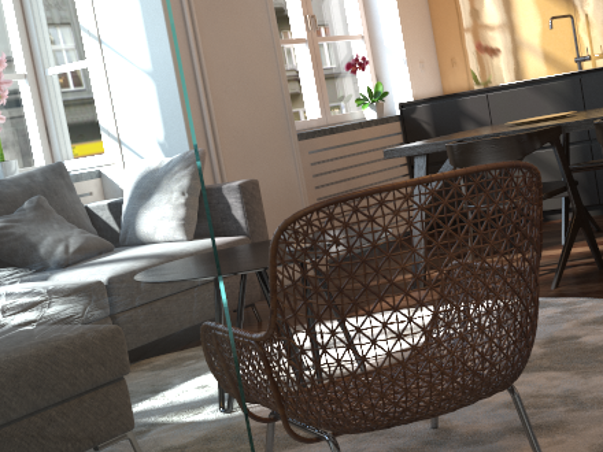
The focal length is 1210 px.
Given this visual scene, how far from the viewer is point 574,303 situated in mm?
4591

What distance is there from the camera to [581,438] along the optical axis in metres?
2.86

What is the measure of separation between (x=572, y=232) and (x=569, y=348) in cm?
139

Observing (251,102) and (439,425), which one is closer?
(439,425)

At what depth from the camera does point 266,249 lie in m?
4.05

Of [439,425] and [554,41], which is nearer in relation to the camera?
[439,425]

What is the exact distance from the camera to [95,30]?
1787mm

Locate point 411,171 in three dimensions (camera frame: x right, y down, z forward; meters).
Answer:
(0.73, -0.36, 7.95)

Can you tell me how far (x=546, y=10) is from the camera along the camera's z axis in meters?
7.98

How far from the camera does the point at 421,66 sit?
8270mm

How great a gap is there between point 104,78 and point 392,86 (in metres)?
6.50

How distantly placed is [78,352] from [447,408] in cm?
96

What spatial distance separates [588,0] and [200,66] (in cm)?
289

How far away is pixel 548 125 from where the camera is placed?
5.18 meters

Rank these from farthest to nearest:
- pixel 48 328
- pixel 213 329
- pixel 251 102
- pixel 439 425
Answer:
1. pixel 251 102
2. pixel 439 425
3. pixel 48 328
4. pixel 213 329

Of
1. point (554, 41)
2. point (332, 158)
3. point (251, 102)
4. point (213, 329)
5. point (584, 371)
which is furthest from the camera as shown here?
point (554, 41)

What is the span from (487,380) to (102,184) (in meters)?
1.31

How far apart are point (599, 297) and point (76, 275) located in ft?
10.3

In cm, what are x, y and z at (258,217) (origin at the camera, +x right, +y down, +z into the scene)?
(-20, -4, 564)

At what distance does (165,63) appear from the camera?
173cm

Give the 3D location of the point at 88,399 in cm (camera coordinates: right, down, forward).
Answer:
(-33, 27, 192)

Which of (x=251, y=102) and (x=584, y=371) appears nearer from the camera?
(x=584, y=371)

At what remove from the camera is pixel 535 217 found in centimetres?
268
